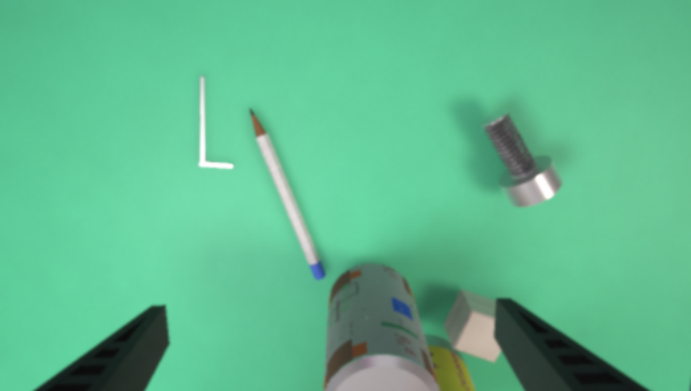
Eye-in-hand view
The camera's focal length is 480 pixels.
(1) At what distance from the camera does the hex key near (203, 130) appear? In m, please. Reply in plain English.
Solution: Looking through the camera, the hex key near (203, 130) is about 0.338 m away.
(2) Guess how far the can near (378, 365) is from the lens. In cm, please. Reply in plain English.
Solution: The can near (378, 365) has a depth from the camera of 25.8 cm.
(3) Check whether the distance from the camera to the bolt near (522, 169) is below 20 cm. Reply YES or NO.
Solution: NO.
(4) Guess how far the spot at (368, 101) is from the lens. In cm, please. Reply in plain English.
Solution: The camera is separated from the spot at (368, 101) by 33.6 cm.
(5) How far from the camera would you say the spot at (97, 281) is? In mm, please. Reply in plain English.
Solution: From where the picture was taken, the spot at (97, 281) is about 377 mm away.
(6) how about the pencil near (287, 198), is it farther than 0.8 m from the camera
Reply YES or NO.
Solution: NO.
